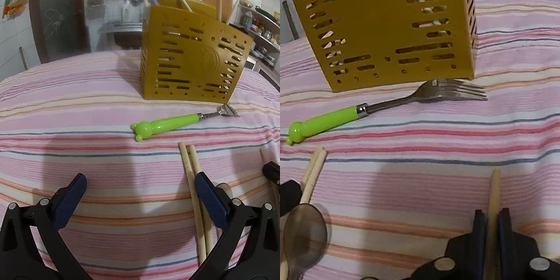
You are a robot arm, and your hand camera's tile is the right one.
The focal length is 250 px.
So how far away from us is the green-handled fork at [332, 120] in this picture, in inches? about 7.9 inches
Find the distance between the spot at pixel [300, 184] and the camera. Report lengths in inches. about 6.7 inches
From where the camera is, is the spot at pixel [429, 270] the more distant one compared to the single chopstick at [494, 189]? no
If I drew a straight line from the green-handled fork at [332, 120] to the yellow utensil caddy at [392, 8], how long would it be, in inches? about 4.0 inches
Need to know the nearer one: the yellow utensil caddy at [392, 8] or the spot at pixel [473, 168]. the spot at pixel [473, 168]
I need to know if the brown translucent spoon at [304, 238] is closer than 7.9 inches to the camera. yes
